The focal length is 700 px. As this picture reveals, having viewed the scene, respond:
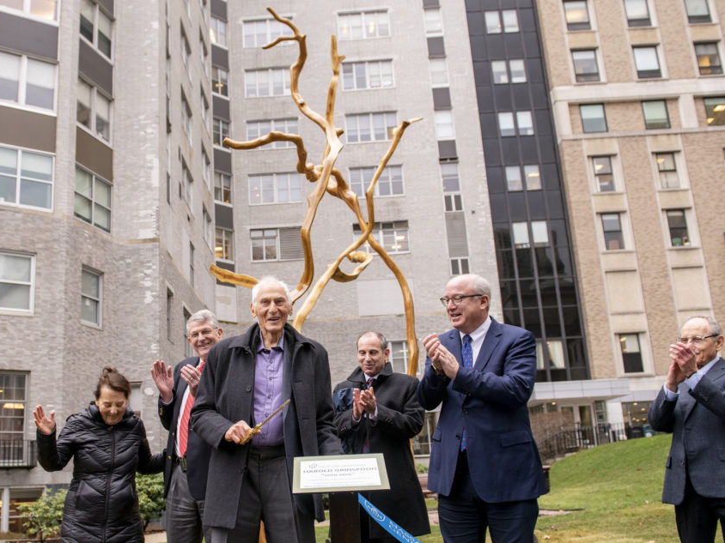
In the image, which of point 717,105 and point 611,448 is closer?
point 611,448

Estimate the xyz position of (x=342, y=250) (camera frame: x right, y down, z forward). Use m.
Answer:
(-1.13, -1.21, 39.58)

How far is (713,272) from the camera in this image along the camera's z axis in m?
39.3

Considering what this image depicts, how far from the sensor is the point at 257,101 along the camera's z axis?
42222mm

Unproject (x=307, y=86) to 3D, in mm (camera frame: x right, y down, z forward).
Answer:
(-3259, -11097, 42178)

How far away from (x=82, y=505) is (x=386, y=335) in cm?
3188

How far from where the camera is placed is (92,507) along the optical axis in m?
5.75

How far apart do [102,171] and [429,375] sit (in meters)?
21.4

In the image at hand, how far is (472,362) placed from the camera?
520 centimetres

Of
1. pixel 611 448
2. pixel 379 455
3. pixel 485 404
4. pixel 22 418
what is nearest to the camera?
pixel 379 455

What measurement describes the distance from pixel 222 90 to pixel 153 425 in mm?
24497

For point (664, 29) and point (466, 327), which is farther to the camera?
point (664, 29)

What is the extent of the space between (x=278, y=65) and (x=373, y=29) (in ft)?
20.5

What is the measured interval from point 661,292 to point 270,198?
22.9 m

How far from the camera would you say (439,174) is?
133ft

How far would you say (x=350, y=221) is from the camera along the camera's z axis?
39.9 meters

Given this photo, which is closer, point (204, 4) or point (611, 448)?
point (611, 448)

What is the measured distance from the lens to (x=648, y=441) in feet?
77.2

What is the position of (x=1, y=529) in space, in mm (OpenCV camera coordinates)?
(-9790, 7010, 19240)

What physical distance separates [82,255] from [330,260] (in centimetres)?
1828

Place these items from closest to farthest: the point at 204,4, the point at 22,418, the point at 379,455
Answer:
the point at 379,455 < the point at 22,418 < the point at 204,4

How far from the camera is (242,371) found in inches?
186

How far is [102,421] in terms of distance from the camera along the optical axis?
6.06 m
